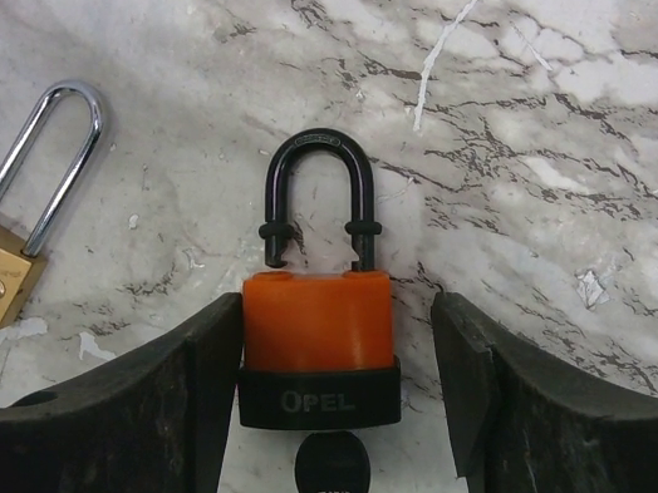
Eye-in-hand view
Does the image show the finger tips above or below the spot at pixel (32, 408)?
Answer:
Above.
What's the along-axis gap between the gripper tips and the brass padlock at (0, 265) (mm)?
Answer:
9 millimeters.
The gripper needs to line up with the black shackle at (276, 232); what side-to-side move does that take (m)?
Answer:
Left by 0.018 meters.
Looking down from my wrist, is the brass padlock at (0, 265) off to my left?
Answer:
Yes.
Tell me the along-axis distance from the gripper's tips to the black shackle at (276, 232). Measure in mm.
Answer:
13 millimeters.
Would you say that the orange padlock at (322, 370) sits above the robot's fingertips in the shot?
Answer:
No.
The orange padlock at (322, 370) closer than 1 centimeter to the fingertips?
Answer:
No.
